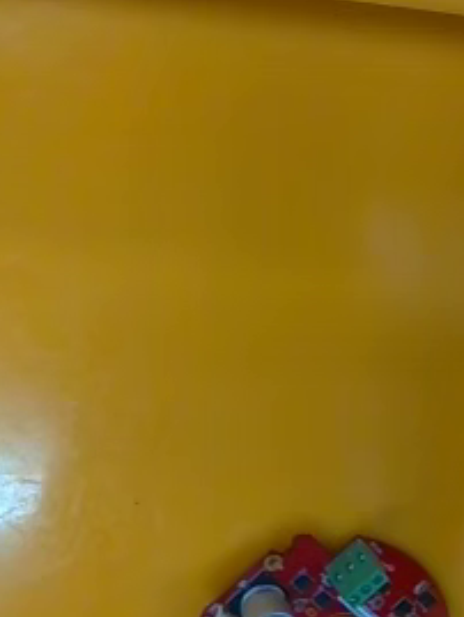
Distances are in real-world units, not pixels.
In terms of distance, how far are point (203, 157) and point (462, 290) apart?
0.09 metres

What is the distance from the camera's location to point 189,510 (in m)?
0.30

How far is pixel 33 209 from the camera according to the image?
24.9cm

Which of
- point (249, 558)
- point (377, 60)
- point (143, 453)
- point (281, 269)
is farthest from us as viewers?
point (249, 558)

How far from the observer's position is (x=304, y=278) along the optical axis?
0.27 metres

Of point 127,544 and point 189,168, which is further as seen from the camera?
point 127,544

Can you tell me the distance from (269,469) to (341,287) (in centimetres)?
6.6

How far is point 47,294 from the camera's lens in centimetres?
26.1

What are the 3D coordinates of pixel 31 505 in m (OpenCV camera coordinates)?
(-0.064, 0.063, 0.293)

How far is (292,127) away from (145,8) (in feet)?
0.17

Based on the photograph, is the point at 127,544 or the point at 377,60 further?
the point at 127,544

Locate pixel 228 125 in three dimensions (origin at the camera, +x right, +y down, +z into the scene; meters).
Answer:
(-0.001, -0.050, 0.243)

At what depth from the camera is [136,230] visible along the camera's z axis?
254mm

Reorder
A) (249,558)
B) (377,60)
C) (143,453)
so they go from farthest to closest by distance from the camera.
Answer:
(249,558) → (143,453) → (377,60)

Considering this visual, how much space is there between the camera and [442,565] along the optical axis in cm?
31.9

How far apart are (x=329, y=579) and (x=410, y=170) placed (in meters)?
0.14

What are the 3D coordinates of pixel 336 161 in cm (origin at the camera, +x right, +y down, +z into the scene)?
(2.9, -4.1, 25.1)

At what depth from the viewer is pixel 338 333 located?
275 millimetres

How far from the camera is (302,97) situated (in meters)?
0.24

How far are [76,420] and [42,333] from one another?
0.03 metres

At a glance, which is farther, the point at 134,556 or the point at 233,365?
the point at 134,556

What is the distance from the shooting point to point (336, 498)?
30.2 cm

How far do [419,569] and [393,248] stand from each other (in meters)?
0.12
